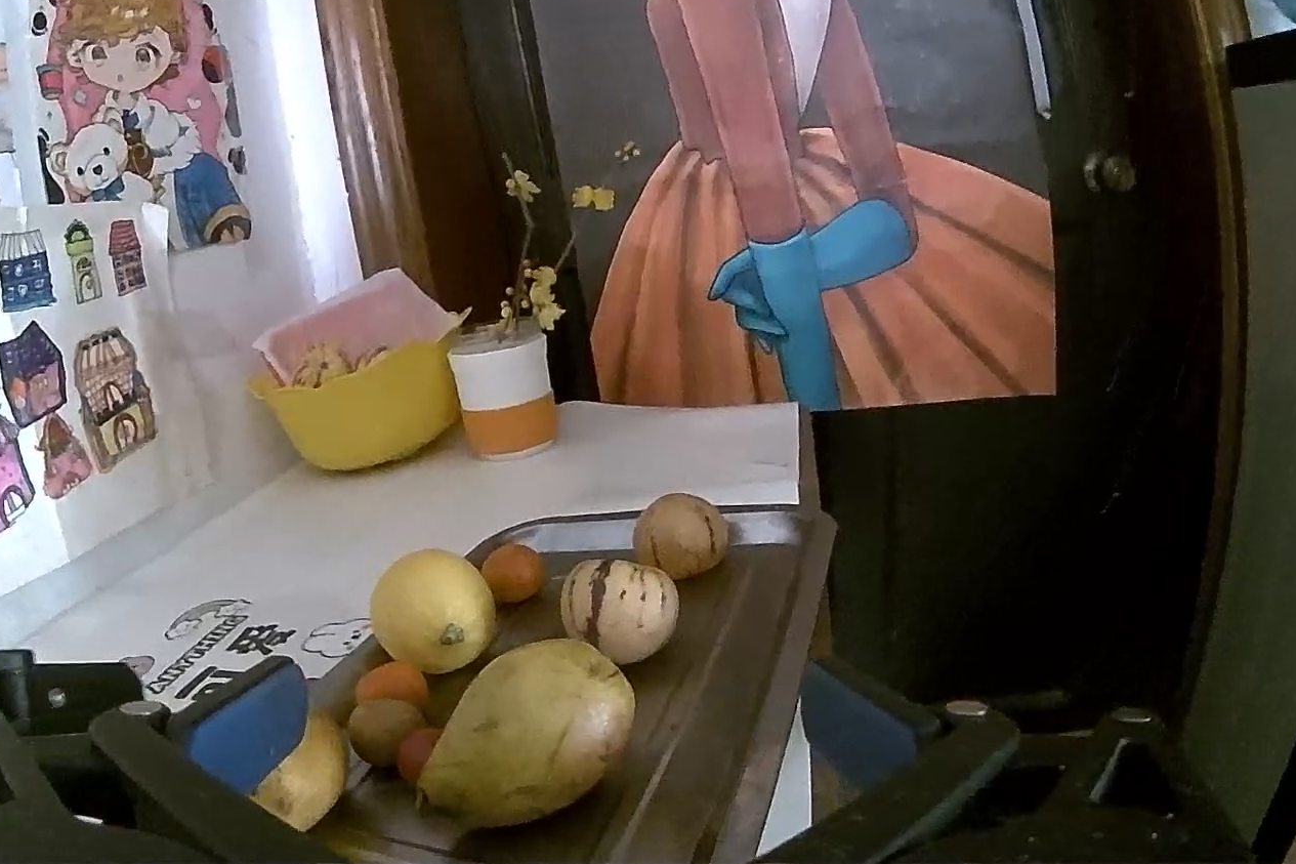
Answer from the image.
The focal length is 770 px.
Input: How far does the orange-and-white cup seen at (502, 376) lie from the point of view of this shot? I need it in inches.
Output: approx. 23.8 in
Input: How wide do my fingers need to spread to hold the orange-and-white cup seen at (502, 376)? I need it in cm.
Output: approx. 7.5 cm
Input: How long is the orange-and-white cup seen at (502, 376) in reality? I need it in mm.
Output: approx. 106 mm
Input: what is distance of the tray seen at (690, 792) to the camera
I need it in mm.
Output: approx. 231 mm
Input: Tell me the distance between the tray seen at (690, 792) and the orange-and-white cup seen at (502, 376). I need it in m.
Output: approx. 0.424 m
